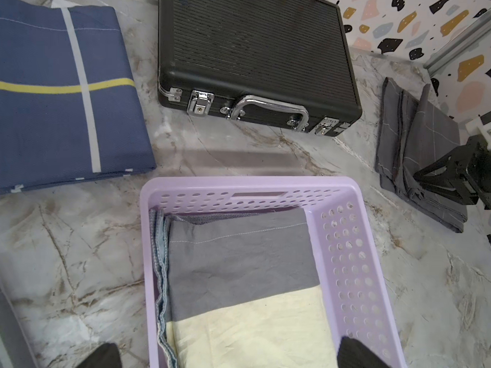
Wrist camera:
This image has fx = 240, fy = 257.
Give the sideways, vertical and forward/back distances from the fingertips to the navy cloth @ 24,132. Round it. -> left by 21 centimetres; up by 4 centimetres; forward by 19 centimetres
